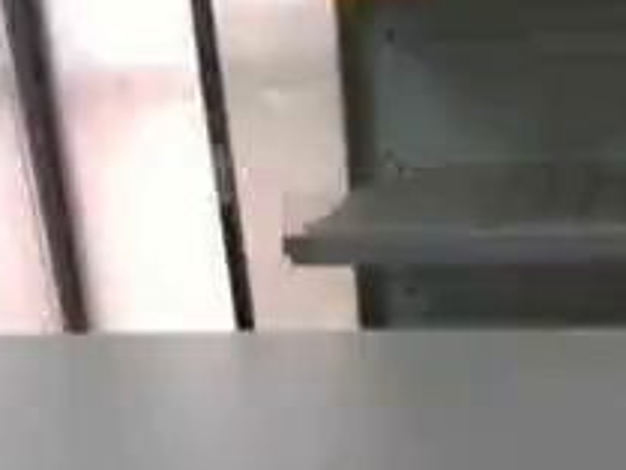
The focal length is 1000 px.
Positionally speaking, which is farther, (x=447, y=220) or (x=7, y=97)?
(x=7, y=97)

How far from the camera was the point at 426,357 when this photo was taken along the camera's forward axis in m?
0.595

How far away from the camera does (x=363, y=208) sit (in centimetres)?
136.0

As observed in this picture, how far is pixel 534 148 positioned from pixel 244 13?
0.597 metres

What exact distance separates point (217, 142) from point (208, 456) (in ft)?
2.226

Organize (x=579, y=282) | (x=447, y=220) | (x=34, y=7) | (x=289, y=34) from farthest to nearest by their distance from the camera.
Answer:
(x=34, y=7) > (x=289, y=34) > (x=579, y=282) > (x=447, y=220)

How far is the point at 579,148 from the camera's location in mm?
1464

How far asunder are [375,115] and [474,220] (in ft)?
1.284

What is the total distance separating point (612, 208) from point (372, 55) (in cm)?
49.3

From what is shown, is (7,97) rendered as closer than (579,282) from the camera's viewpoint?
No

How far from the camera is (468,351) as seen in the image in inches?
23.49

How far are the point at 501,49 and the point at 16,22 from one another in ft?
3.157

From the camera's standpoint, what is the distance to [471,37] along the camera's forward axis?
58.41 inches

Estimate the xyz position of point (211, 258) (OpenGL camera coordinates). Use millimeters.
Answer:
(-178, -48, -1984)

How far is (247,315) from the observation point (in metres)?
1.185

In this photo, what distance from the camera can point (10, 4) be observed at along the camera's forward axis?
6.582ft

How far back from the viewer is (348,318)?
1.771 m

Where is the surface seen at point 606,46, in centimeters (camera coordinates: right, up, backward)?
(42.3, 27.8, -141.3)

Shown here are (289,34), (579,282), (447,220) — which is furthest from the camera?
(289,34)

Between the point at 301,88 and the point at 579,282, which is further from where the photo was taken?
the point at 301,88

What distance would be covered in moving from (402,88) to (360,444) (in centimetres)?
110.8

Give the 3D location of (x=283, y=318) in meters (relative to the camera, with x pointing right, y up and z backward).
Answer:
(-0.046, -0.154, -1.878)

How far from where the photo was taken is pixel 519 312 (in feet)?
4.976
